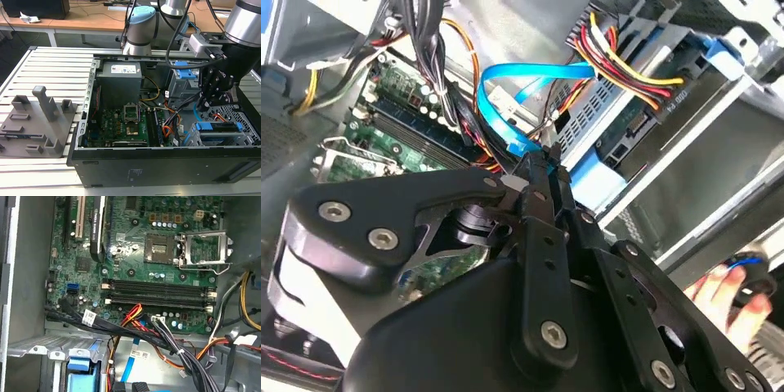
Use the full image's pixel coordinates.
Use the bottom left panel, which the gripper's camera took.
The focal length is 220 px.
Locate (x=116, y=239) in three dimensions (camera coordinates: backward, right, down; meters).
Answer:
(-0.325, -0.020, -0.079)

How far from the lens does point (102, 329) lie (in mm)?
246

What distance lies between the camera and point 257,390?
0.212m

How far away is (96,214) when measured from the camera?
255mm

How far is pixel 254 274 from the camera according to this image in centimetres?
33.7

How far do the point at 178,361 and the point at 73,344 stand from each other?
171mm

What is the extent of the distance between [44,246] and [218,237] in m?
0.243

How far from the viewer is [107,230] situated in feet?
0.916

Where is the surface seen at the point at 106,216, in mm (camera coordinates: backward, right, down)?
(-258, -29, -90)

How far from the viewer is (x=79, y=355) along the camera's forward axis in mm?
171

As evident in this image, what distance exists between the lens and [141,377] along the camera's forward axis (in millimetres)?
327

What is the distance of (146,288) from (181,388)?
162 mm

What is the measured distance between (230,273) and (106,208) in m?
0.203

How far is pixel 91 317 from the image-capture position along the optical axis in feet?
0.784

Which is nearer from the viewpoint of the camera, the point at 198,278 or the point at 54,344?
the point at 54,344

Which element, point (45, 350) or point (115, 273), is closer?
point (45, 350)

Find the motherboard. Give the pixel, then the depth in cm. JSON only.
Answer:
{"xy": [144, 240], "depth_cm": 32.7}

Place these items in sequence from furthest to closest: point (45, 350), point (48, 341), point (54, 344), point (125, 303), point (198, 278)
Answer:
point (198, 278) → point (125, 303) → point (48, 341) → point (54, 344) → point (45, 350)
